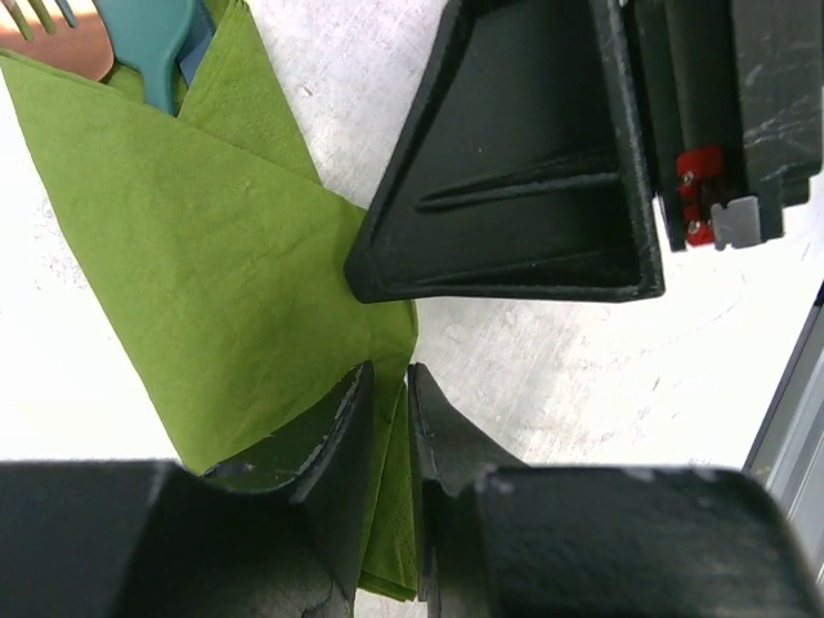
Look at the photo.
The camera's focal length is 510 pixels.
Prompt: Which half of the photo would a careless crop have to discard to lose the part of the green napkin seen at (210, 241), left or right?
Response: left

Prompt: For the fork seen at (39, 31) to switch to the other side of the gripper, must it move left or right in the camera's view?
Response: right

